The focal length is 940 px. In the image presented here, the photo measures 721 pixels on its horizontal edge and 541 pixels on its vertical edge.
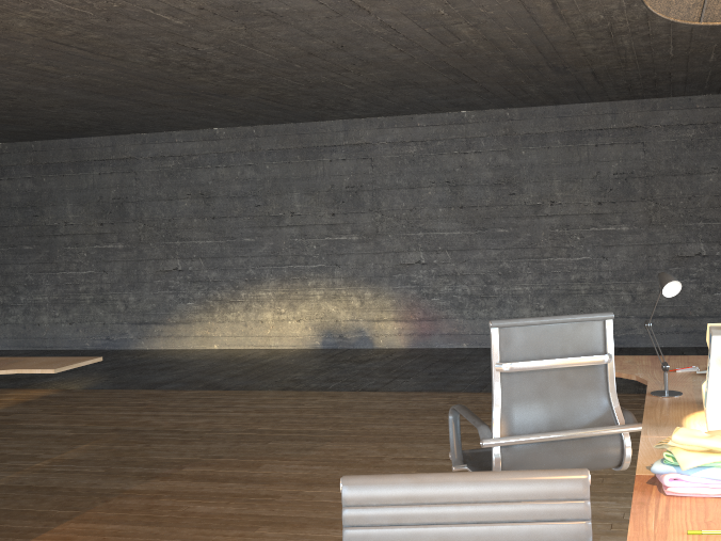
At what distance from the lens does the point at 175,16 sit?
5.15m

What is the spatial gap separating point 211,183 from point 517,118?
12.2 ft

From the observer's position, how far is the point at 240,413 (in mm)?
7003

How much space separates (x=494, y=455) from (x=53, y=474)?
10.9 ft

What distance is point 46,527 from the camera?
180 inches

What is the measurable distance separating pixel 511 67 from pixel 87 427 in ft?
13.4

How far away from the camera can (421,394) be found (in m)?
7.37

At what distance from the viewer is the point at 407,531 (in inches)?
73.1

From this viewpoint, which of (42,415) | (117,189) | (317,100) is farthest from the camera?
(117,189)

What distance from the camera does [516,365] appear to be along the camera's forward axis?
10.1 ft

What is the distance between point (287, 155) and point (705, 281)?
483 centimetres

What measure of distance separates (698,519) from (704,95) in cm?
837

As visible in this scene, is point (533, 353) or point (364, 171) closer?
point (533, 353)

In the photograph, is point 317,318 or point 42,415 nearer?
point 42,415

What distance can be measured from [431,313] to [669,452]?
8425 mm

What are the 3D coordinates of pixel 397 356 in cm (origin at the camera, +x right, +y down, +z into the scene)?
(39, 90, 996)

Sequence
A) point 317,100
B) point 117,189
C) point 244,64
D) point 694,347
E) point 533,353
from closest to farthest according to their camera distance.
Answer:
point 533,353, point 244,64, point 317,100, point 694,347, point 117,189

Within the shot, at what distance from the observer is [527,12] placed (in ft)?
17.2

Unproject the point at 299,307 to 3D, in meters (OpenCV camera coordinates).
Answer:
(-0.70, 0.42, 10.98)

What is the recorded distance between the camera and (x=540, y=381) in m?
3.14

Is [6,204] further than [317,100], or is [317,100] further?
[6,204]

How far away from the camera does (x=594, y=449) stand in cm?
314

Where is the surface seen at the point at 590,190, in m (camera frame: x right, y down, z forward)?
(2.44, -0.85, 9.84)
